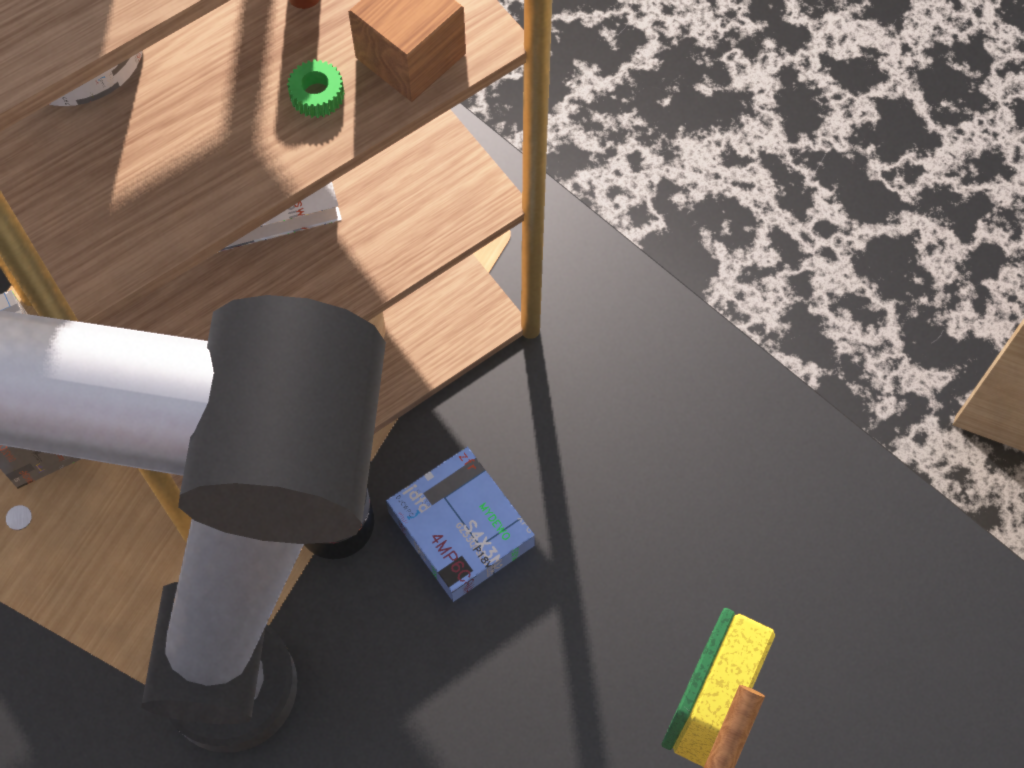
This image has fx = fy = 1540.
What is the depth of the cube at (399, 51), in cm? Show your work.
Physical size ≈ 6.4 cm
Opposite edges: (354, 51), (465, 51)
Size in the image = 465 − 354 = 111 px
Distance = focal length × physical size ÷ size in the image = 1540 × 6.4 ÷ 111 = 88.8 cm
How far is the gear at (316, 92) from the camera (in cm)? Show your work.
Physical size ≈ 3.2 cm
Opposite edges: (311, 62), (320, 115)
Size in the image = √((320 − 311)² + (115 − 62)²) = 54 px
Distance = focal length × physical size ÷ size in the image = 1540 × 3.2 ÷ 54 = 91.3 cm
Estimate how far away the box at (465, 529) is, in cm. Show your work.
Physical size ≈ 9.2 cm
Opposite edges: (426, 474), (496, 571)
Size in the image = √((496 − 426)² + (571 − 474)²) = 120 px
Distance = focal length × physical size ÷ size in the image = 1540 × 9.2 ÷ 120 = 118.1 cm
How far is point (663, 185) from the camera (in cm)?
225.6
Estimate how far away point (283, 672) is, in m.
1.110
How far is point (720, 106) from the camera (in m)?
2.310
